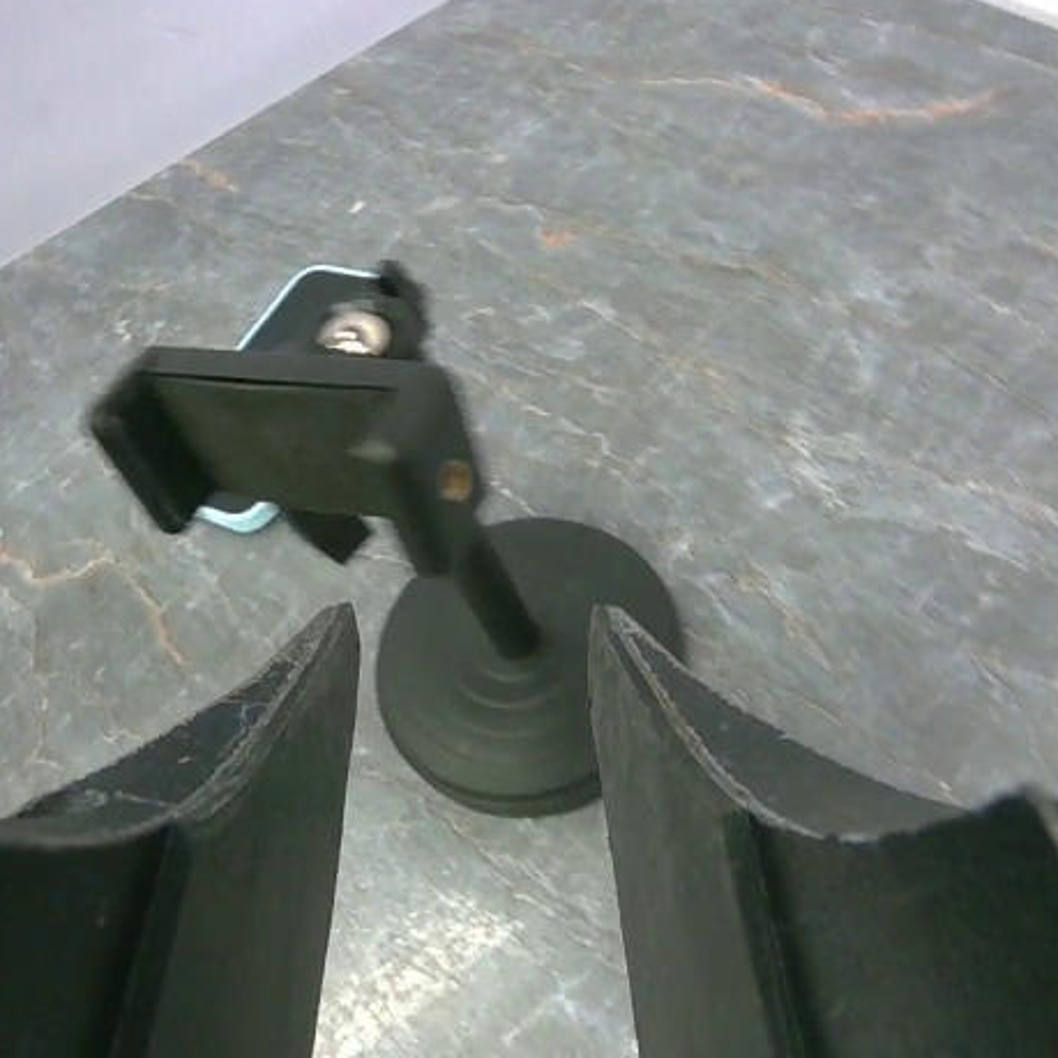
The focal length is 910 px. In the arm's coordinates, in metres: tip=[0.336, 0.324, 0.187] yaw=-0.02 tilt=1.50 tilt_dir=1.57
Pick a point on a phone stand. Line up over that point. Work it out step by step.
Phone stand: at (349, 436)
Spot straight below the gripper: (600, 882)
Gap right in the image: about -0.021 m
Gap up in the image: about 0.036 m
Image right, in the arm's axes = (cos(yaw), sin(yaw)) = (cos(-0.02), sin(-0.02)) = (1.000, -0.020)
Image up, in the arm's axes = (-sin(yaw), cos(yaw)) = (0.020, 1.000)
Move = gap right * image right + gap up * image up = -0.021 * (1.000, -0.020) + 0.036 * (0.020, 1.000) = (-0.020, 0.036) m
New position = tip + move = (0.336, 0.324) + (-0.020, 0.036) = (0.316, 0.360) m
Length of the move = sqrt((-0.020)^2 + 0.036^2) = 0.041 m
Already lined up (within 0.02 m)? 0.041 >= 0.02, so no
